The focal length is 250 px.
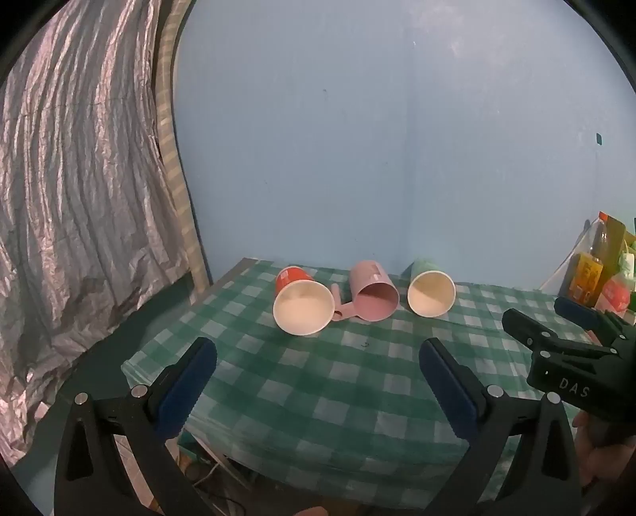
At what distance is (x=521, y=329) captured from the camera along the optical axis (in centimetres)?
12.0

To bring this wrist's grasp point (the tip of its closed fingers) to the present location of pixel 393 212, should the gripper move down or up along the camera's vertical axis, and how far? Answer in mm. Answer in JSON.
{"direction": "up", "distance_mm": 149}

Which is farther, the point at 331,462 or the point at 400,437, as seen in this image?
the point at 400,437

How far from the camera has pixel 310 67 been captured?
378mm

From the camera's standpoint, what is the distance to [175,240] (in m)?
0.547

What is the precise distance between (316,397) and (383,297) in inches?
8.43

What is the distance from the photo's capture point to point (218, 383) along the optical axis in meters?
0.265

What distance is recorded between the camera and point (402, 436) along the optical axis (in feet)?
0.678

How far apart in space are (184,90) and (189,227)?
14.83 inches

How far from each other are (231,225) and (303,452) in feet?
1.712

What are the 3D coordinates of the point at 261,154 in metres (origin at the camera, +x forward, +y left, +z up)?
(0.485, 0.121, 0.248)

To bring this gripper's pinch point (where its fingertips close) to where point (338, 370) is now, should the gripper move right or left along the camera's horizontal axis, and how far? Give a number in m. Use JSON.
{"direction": "right", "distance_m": 0.029}

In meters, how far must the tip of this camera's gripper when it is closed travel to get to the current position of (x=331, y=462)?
0.166

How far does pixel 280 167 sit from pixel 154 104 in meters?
0.383

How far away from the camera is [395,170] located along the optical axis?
442 millimetres

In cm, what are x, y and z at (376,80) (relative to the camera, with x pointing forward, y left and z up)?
(36.6, -11.7, 36.9)

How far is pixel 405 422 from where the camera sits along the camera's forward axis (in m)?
0.222

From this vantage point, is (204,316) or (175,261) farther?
(175,261)

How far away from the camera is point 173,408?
2.42 inches

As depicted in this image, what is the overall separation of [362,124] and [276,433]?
0.518m

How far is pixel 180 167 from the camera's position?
49.1 centimetres

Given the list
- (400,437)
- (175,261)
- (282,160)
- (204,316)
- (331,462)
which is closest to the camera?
(331,462)

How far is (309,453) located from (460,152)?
54.9 centimetres

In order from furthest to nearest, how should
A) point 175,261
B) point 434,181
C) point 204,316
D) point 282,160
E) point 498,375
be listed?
point 175,261
point 282,160
point 434,181
point 204,316
point 498,375

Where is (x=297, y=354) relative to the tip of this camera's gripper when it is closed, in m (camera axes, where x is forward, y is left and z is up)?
(0.192, 0.027, -0.085)

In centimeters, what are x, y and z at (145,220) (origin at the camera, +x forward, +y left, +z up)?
(46.8, 40.5, 11.1)

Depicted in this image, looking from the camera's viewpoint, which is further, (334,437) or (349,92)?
(349,92)
